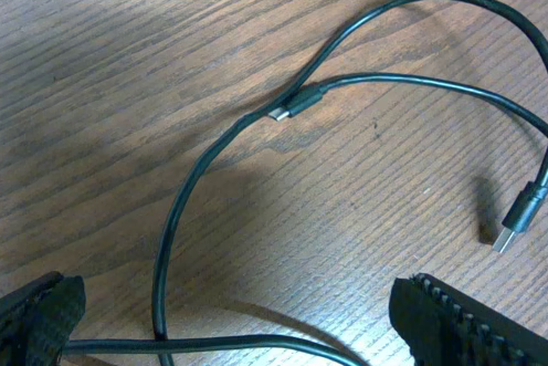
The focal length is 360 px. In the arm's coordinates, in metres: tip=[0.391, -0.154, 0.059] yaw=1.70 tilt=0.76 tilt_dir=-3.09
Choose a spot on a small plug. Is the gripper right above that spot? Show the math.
Small plug: pixel (514, 221)
Spot straight below the gripper: (227, 287)
Offset right in the picture ≈ 0.131 m
Offset up in the picture ≈ 0.029 m
Picture right, in the arm's axes = (cos(yaw), sin(yaw)) = (cos(1.70), sin(1.70)) = (-0.129, 0.992)
Picture up, in the arm's axes = (-sin(yaw), cos(yaw)) = (-0.992, -0.129)
Move = offset right * picture right + offset up * picture up = 0.131 * (-0.129, 0.992) + 0.029 * (-0.992, -0.129) = (-0.046, 0.126) m
Target = tip + move = (0.391, -0.154) + (-0.046, 0.126) = (0.345, -0.028) m
Distance to move = sqrt((-0.046)^2 + 0.126^2) = 0.134 m
Lined up (within 0.02 m)? 0.134 >= 0.02, so no
